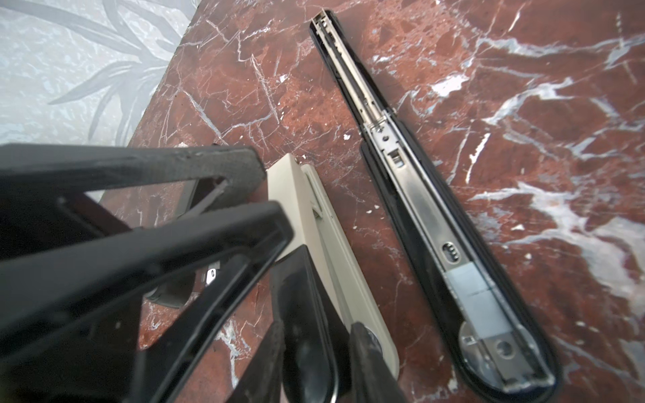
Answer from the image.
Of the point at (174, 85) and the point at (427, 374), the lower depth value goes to the point at (427, 374).
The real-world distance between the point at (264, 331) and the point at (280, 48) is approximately eleven inches.
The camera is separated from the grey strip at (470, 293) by four inches.
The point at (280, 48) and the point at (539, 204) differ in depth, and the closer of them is the point at (539, 204).
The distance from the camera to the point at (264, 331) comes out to seven inches.
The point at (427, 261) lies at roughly five inches from the camera.
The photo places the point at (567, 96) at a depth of five inches.
